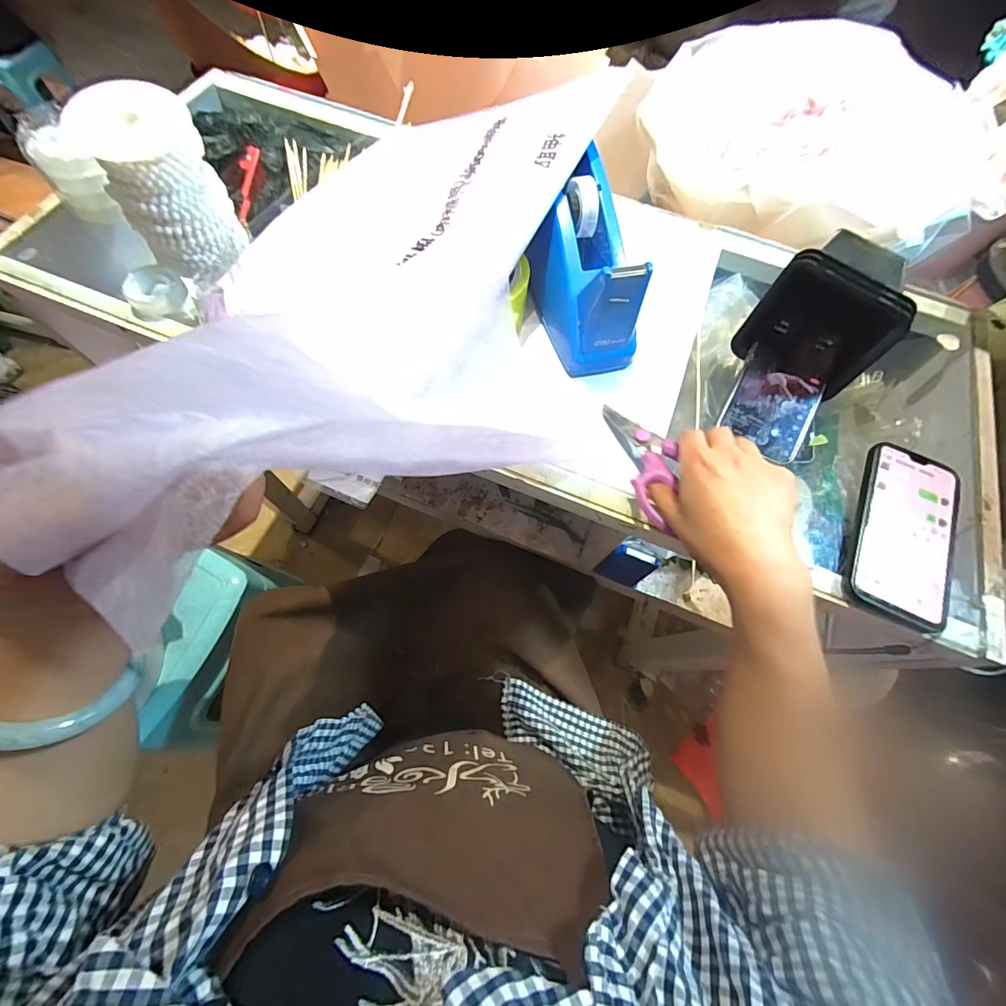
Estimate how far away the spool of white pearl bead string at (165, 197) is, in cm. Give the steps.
Opposite edges: (96, 83), (228, 270)
Actual size ≈ 20.6 cm
Size in pixels = sqrt((228 - 96)^2 + (270 - 83)^2) = 229 px
Focal length ≈ 440 px
Distance = focal length * actual size / size in pixels = 440 * 20.6 / 229 = 39.6 cm
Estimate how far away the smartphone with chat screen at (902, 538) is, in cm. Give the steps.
Opposite edges: (917, 453), (894, 619)
Actual size ≈ 14.3 cm
Size in pixels = sqrt((917 - 894)^2 + (619 - 453)^2) = 168 px
Distance = focal length * actual size / size in pixels = 440 * 14.3 / 168 = 37.5 cm
